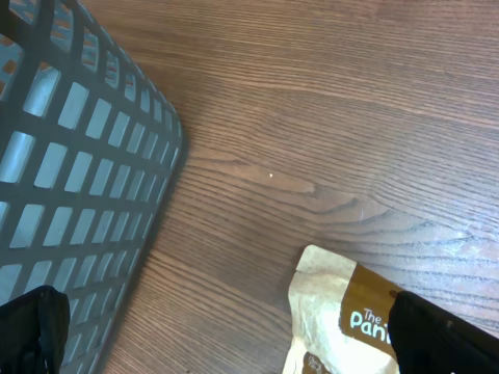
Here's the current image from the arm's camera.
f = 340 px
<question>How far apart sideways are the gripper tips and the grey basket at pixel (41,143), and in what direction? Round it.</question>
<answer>About 4 in to the left.</answer>
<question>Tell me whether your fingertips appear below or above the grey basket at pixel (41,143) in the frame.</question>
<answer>In the frame, the fingertips are below the grey basket at pixel (41,143).</answer>
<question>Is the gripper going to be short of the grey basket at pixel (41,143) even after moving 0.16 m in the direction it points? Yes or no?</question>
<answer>no</answer>
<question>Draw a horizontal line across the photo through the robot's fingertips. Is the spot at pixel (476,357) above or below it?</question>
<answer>In the photo, the spot at pixel (476,357) is below the robot's fingertips.</answer>
